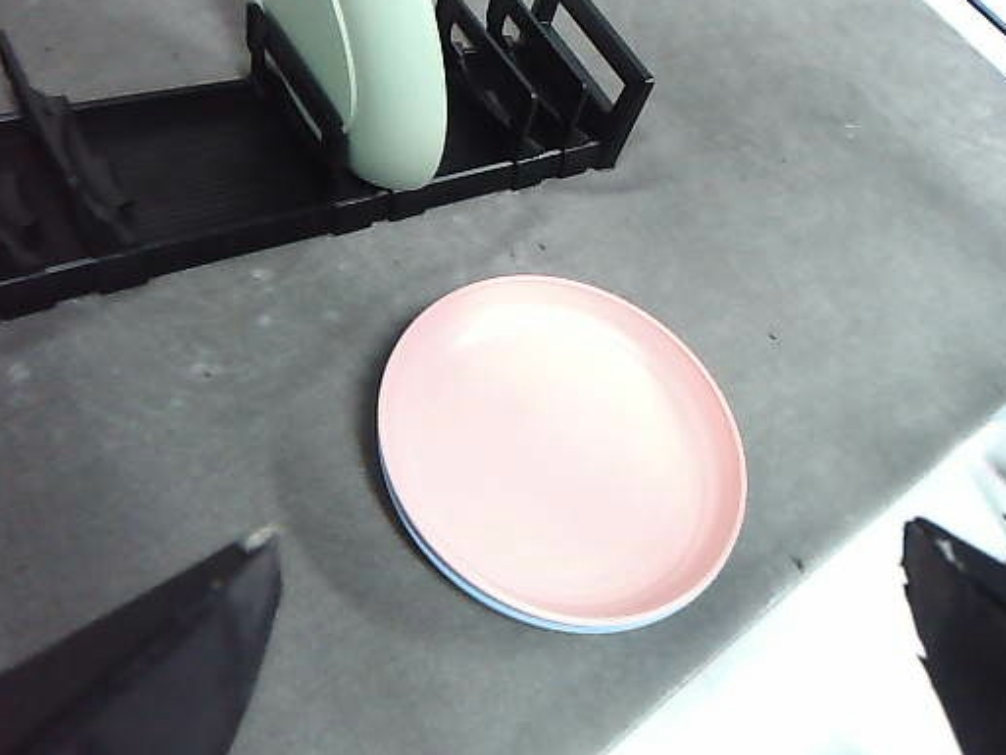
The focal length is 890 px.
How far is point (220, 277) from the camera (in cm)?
47.8
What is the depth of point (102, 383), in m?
0.423
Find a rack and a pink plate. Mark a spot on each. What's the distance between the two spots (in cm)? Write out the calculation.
Rack: at (100, 197), depth ≈ 45.8 cm
Pink plate: at (559, 442), depth ≈ 48.4 cm
Offset in the image plane ≈ 26.7 cm
Depth offset = 48.4 − 45.8 = 2.6 cm
Distance = √(offset in the image plane² + depth offset²) = √(26.7² + 2.6²) = 26.8 cm
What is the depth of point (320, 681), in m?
0.383
